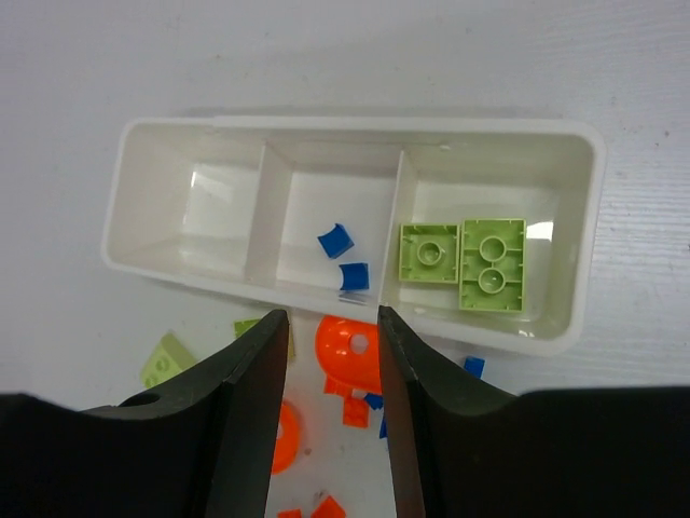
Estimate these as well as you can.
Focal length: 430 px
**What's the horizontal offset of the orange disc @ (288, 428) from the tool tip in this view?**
left 3.1 centimetres

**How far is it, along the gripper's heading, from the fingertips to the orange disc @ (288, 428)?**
0.9 centimetres

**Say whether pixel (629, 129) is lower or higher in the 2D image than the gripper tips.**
higher

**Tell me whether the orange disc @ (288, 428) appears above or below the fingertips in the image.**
below

